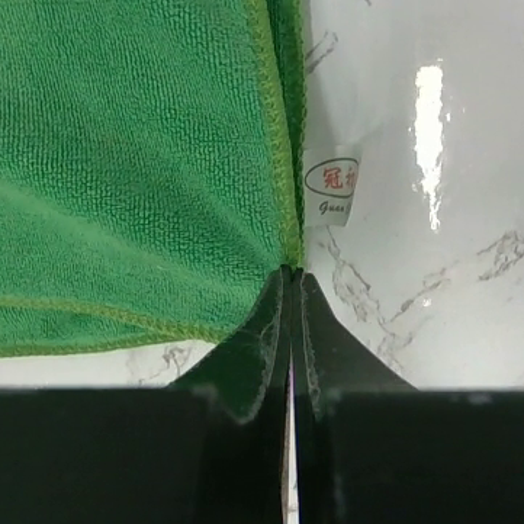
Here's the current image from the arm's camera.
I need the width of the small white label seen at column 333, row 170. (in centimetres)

The small white label seen at column 333, row 170: about 1.5 cm.

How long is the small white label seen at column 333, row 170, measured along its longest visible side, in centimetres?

close to 2.3 cm

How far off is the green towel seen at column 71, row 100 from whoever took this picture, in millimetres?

About 162 mm.

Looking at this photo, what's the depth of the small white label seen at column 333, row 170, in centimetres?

It's roughly 17.0 cm from the lens.

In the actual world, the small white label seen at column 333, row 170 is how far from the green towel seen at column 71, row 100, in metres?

approx 0.078 m

